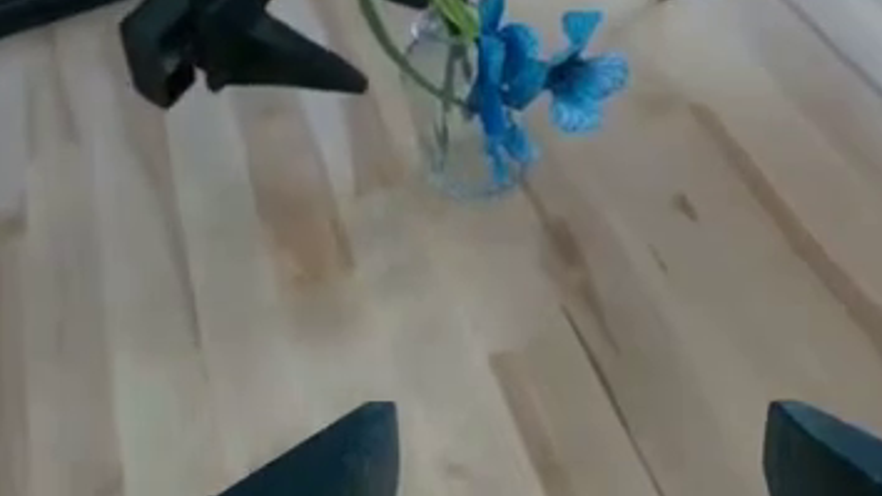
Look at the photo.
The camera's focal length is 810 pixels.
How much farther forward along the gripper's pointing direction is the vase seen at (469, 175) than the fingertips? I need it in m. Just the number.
0.36
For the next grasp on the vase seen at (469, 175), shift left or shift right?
left
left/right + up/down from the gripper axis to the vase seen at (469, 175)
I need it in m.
left by 0.04; down by 0.04
